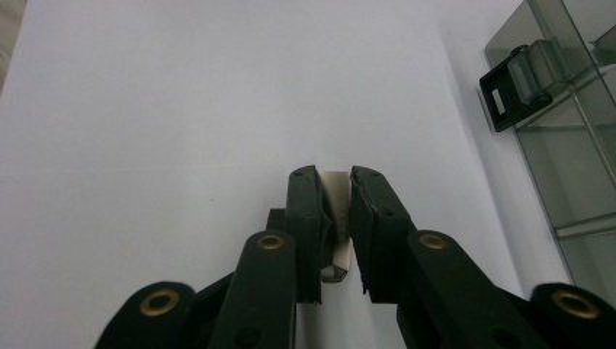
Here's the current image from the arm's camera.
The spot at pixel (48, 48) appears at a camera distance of 13 cm.
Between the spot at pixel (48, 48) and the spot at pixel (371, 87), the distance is 14 cm.
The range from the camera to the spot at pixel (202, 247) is 11 cm.
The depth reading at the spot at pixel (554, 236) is 13 cm.
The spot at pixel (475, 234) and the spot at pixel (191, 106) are 13 cm apart.
